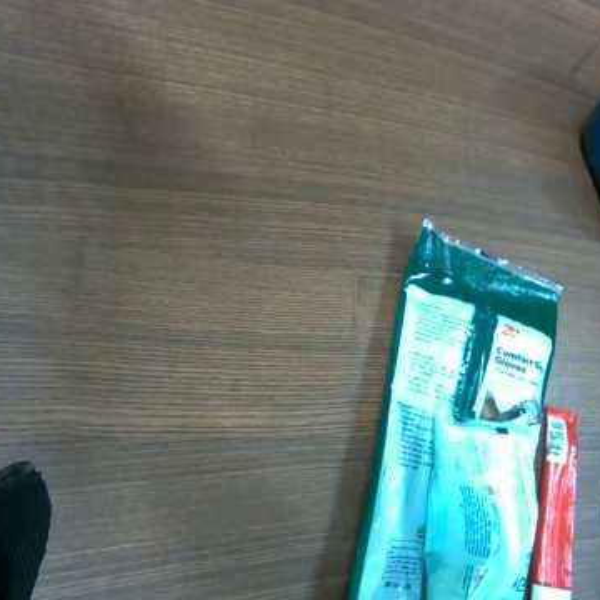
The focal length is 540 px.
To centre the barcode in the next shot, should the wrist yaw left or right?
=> right
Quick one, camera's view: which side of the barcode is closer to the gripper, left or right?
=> left
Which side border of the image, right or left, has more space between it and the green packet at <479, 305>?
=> left
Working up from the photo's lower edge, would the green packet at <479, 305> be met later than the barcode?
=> yes
